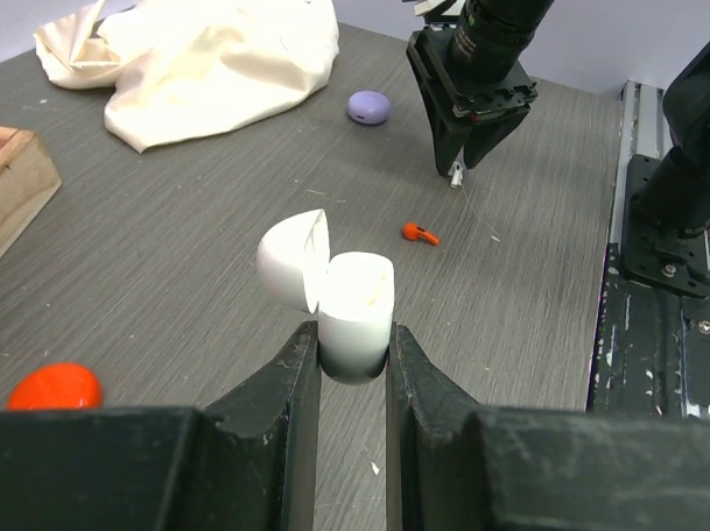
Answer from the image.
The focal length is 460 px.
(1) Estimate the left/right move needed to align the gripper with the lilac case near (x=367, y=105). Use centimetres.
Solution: right 1.4cm
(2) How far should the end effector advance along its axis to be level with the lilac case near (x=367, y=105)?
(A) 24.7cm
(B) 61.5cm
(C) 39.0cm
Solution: (C) 39.0cm
